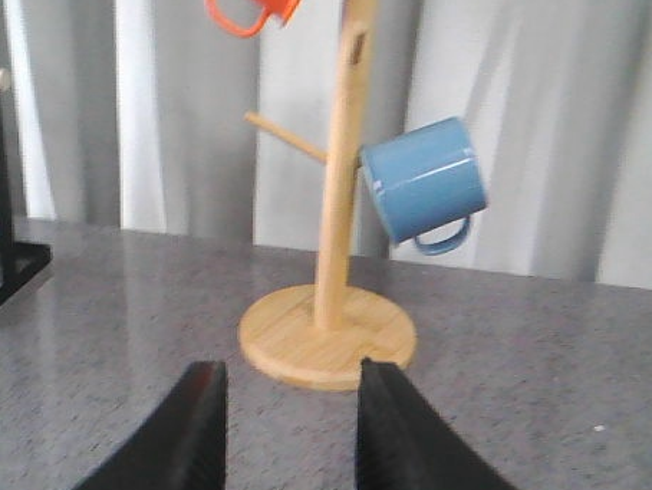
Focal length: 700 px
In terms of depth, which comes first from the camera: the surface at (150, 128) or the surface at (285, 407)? The surface at (285, 407).
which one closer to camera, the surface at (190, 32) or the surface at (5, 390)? The surface at (5, 390).
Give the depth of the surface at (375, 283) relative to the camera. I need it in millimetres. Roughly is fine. 605 millimeters.
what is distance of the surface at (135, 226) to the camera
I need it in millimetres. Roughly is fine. 690 millimeters.
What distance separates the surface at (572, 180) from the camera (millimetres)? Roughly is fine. 605 millimeters.
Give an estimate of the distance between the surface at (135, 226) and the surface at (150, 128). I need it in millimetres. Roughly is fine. 102 millimeters.
